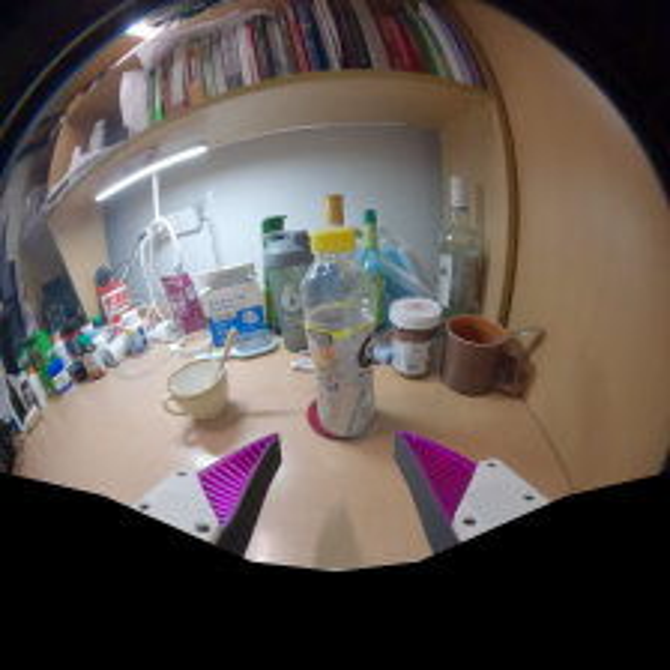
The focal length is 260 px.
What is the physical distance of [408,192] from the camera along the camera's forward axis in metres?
0.609

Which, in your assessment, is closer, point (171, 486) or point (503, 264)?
point (171, 486)

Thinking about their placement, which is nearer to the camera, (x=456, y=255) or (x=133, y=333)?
(x=456, y=255)

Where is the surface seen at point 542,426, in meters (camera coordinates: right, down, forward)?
(0.303, 0.136, 0.271)

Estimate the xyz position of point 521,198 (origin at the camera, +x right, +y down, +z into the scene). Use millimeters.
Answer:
(278, -202, 273)

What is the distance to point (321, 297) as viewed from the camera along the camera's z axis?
234mm

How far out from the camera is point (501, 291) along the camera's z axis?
1.194 ft

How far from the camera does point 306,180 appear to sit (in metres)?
0.605

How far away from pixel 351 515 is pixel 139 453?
1.034 feet

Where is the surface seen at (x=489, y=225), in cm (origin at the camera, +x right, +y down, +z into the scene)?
(26.2, -18.5, 36.4)

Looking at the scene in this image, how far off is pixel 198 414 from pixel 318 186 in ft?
1.963

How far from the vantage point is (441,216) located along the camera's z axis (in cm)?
63.4

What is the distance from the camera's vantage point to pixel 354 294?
9.27 inches

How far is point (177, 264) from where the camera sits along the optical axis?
457 millimetres

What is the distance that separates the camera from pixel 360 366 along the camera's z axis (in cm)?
27.0

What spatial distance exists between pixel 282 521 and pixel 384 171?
0.745 m

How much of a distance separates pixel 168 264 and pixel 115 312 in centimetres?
24.8

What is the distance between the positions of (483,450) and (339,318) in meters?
0.245

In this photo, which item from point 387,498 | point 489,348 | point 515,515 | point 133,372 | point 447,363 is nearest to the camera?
point 515,515

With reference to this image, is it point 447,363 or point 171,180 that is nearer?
point 447,363

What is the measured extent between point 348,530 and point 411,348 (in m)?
0.273

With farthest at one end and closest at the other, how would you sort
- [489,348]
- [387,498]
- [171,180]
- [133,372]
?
[171,180] > [133,372] > [489,348] > [387,498]

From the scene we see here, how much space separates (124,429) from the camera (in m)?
0.308
